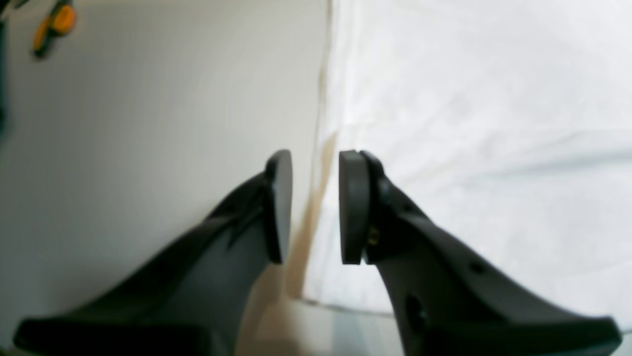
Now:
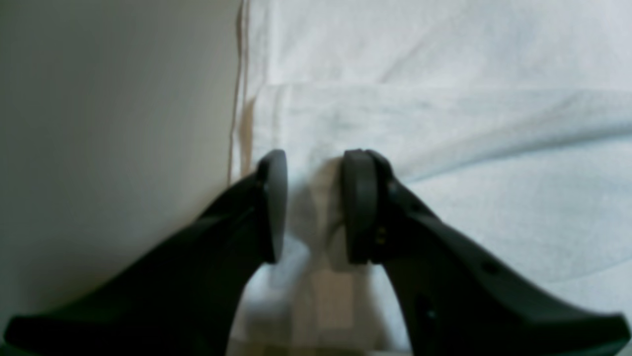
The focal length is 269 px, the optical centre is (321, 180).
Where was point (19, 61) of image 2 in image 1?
[122, 161]
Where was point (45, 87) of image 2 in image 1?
[142, 183]
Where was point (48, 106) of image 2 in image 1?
[145, 198]
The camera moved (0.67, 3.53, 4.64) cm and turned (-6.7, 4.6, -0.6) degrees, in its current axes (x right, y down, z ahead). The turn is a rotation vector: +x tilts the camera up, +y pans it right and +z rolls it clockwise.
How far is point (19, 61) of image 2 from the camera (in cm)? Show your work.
Match in image 1: (122, 161)
Lens distortion: too large to triangulate
Estimated depth ≈ 18.2 cm
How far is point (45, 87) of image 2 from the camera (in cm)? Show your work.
Match in image 1: (142, 183)
Lens distortion: too large to triangulate
Estimated depth ≈ 17.3 cm
